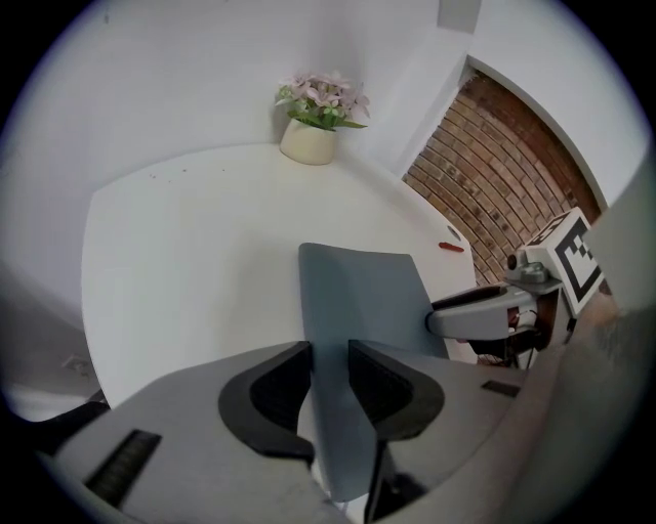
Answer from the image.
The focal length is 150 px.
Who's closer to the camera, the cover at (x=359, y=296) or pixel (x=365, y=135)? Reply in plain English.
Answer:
The cover at (x=359, y=296), by the look of it.
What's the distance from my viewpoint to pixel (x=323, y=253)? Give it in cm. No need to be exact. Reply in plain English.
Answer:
It's about 16 cm away.
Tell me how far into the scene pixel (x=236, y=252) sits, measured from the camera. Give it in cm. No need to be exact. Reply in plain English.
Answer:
Estimated at 14 cm.
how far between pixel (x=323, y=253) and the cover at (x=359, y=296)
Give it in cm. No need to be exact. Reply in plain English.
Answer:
I'd say 6 cm.
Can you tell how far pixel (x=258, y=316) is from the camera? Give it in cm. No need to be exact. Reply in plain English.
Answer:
Looks like 11 cm.
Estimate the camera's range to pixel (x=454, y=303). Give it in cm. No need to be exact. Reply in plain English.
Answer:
Roughly 14 cm from the viewpoint.
